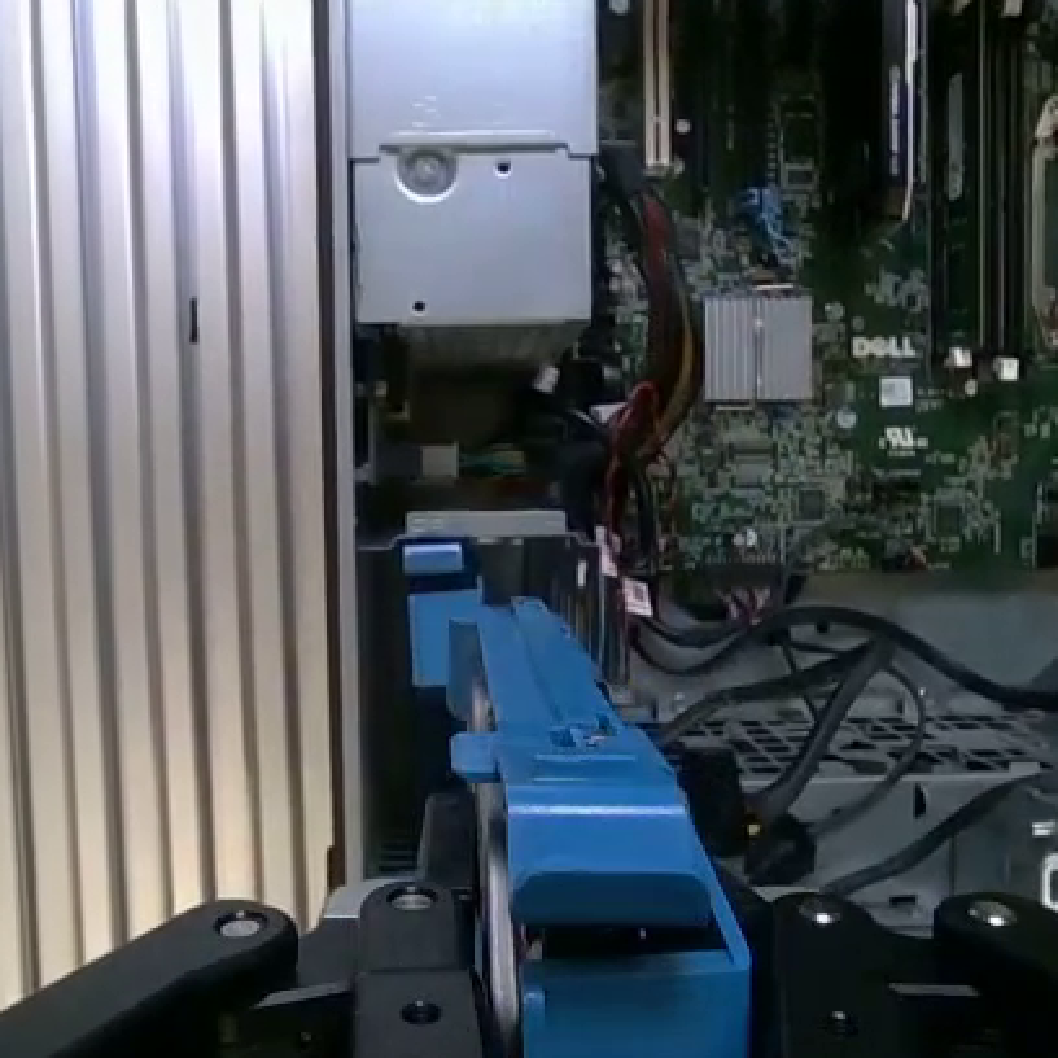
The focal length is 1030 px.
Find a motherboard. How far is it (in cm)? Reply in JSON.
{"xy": [965, 138], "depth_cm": 41.3}
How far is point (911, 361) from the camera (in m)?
0.43
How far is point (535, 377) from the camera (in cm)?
36.5
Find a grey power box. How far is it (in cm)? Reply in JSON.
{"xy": [470, 1], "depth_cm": 27.0}
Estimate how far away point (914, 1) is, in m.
0.35
